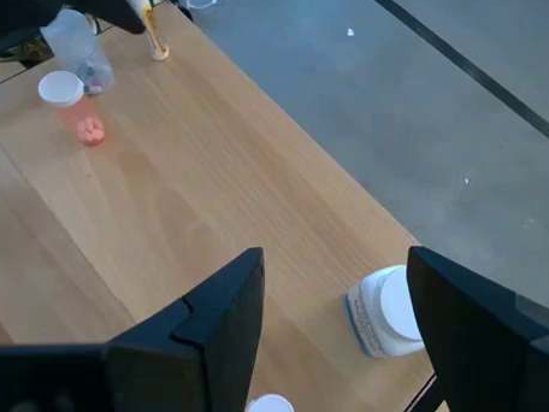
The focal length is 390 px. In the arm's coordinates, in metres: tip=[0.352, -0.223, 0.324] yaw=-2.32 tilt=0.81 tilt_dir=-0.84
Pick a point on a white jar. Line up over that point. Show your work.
White jar: at (378, 304)
Going straight down, the gripper lands at: (297, 336)
Error right in the picture ≈ 0.038 m
Error up in the picture ≈ 0.009 m
Picture right, in the arm's axes = (cos(yaw), sin(yaw)) = (cos(-2.32), sin(-2.32)) = (-0.681, -0.732)
Picture up, in the arm's axes = (-sin(yaw), cos(yaw)) = (0.732, -0.681)
Move = error right * picture right + error up * picture up = 0.038 * (-0.681, -0.732) + 0.009 * (0.732, -0.681) = (-0.019, -0.034) m
Target = tip + move = (0.352, -0.223) + (-0.019, -0.034) = (0.333, -0.257) m
Distance to move = sqrt((-0.019)^2 + (-0.034)^2) = 0.039 m
Lined up before the move (within 0.02 m)? 0.039 >= 0.02, so no
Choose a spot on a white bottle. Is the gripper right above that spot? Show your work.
White bottle: at (69, 34)
Going straight down, the gripper lands at: (297, 336)
Error right in the picture ≈ -0.173 m
Error up in the picture ≈ 0.198 m
Picture right, in the arm's axes = (cos(yaw), sin(yaw)) = (cos(-2.32), sin(-2.32)) = (-0.681, -0.732)
Picture up, in the arm's axes = (-sin(yaw), cos(yaw)) = (0.732, -0.681)
Move = error right * picture right + error up * picture up = -0.173 * (-0.681, -0.732) + 0.198 * (0.732, -0.681) = (0.263, -0.008) m
Target = tip + move = (0.352, -0.223) + (0.263, -0.008) = (0.615, -0.231) m
Distance to move = sqrt(0.263^2 + (-0.008)^2) = 0.263 m
Lined up (within 0.02 m)? 0.263 >= 0.02, so no
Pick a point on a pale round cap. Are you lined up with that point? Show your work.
Pale round cap: at (60, 87)
Going straight down, the gripper lands at: (297, 336)
Error right in the picture ≈ -0.167 m
Error up in the picture ≈ 0.150 m
Picture right, in the arm's axes = (cos(yaw), sin(yaw)) = (cos(-2.32), sin(-2.32)) = (-0.681, -0.732)
Picture up, in the arm's axes = (-sin(yaw), cos(yaw)) = (0.732, -0.681)
Move = error right * picture right + error up * picture up = -0.167 * (-0.681, -0.732) + 0.150 * (0.732, -0.681) = (0.224, 0.020) m
Target = tip + move = (0.352, -0.223) + (0.224, 0.020) = (0.576, -0.203) m
Distance to move = sqrt(0.224^2 + 0.020^2) = 0.225 m
Lined up (within 0.02 m)? 0.225 >= 0.02, so no
